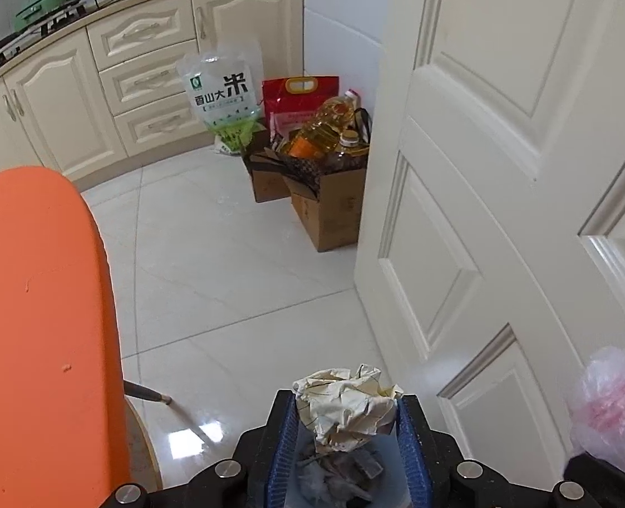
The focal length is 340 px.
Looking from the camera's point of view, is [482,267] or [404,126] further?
[404,126]

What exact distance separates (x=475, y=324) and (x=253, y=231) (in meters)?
0.924

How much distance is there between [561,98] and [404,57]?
29.9 cm

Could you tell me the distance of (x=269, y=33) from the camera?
125.7cm

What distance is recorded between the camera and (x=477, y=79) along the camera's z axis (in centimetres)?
33.4

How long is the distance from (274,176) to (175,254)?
438 mm

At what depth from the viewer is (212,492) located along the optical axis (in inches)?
2.40

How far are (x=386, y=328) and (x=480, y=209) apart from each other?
1.700ft

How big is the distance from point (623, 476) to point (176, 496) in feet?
0.406

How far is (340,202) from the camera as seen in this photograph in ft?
3.326

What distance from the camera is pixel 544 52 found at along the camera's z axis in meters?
0.225

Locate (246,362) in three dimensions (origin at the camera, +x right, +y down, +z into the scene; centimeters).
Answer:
(-18.6, 29.2, 93.3)

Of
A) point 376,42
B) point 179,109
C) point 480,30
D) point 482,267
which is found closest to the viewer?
point 480,30

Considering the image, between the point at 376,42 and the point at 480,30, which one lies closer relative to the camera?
the point at 480,30

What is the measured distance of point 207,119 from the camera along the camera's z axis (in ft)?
4.524

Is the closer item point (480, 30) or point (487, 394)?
point (480, 30)

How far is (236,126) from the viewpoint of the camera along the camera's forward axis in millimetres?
1424

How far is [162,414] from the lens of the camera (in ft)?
2.746

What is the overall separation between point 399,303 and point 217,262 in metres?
0.668

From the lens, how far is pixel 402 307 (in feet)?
2.325

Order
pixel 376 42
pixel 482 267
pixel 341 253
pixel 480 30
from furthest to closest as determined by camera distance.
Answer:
pixel 341 253 > pixel 376 42 > pixel 482 267 > pixel 480 30

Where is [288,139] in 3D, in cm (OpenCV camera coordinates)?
(-8.0, -36.4, 108.1)

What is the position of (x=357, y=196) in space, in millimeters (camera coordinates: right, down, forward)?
(125, -167, 1013)
